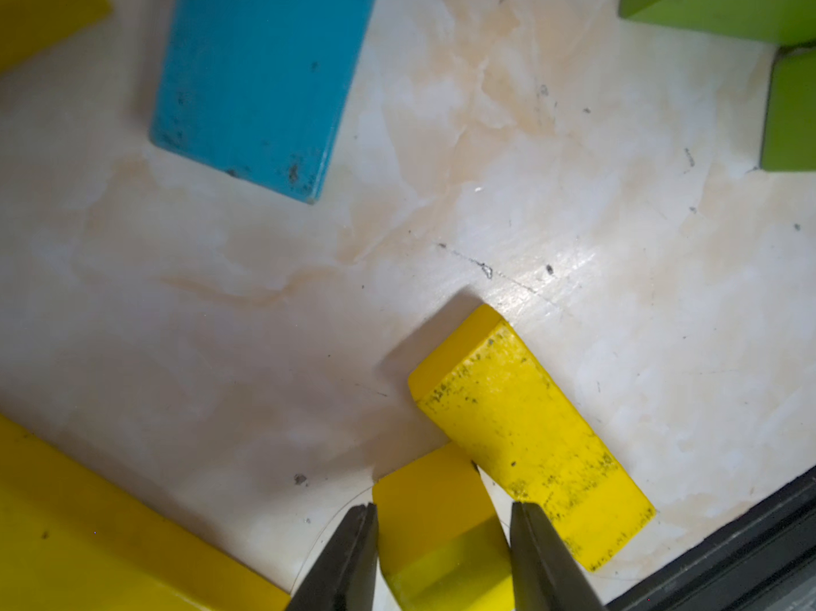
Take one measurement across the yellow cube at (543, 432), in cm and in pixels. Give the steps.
Real span ≈ 2.9 cm
Endpoints: (496, 480), (572, 405)
Span in pixels = √((572 − 496)² + (480 − 405)²) = 107 px
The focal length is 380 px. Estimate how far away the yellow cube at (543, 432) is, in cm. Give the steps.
Distance from the camera = focal length × real span ÷ span in pixels = 380 × 2.9 ÷ 107 = 10.3 cm
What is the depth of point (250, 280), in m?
0.09
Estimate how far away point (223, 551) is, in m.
0.11
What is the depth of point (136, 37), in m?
0.07
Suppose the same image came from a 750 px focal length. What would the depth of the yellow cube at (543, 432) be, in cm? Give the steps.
Distance from the camera = focal length × real span ÷ span in pixels = 750 × 2.9 ÷ 107 = 20.3 cm
